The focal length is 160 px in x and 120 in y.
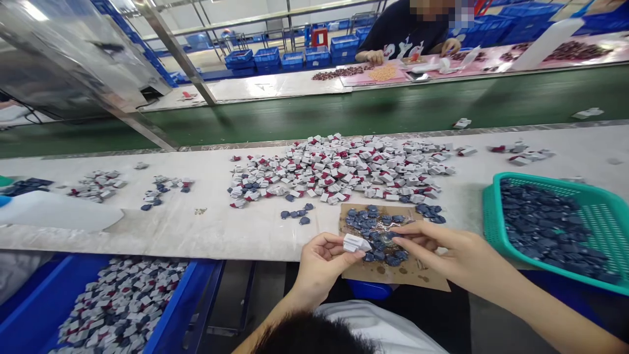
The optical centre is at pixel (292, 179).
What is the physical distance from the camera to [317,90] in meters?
0.735

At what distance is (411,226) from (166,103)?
51.26 inches

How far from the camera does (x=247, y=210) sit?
1.234 feet

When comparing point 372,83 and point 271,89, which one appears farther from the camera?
point 271,89

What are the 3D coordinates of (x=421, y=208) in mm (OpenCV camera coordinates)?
(263, 80, 318)

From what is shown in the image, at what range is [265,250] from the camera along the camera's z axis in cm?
31.0

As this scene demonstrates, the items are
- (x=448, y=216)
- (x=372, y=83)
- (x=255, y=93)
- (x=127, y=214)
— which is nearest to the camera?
(x=448, y=216)

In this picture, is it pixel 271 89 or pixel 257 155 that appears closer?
pixel 257 155

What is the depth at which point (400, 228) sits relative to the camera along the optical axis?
0.200m

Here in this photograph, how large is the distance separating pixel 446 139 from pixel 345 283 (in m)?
0.601

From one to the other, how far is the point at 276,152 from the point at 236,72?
371.6cm

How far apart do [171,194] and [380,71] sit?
3.741 ft

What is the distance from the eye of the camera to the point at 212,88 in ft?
3.061

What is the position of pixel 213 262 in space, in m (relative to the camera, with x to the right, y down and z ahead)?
(-0.250, 0.350, 0.489)

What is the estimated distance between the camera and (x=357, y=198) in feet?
1.179

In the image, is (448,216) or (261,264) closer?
(448,216)

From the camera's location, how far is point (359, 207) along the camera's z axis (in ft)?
1.123

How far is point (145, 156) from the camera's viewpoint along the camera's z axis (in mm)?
572

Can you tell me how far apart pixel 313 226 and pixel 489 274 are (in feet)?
0.761

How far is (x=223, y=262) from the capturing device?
52.3 centimetres

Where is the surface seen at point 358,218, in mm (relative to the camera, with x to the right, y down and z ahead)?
(133, 107, 315)

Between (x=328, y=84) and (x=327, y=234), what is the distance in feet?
3.014

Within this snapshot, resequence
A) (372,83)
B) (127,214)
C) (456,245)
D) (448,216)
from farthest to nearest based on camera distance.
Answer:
(372,83) > (127,214) > (448,216) > (456,245)
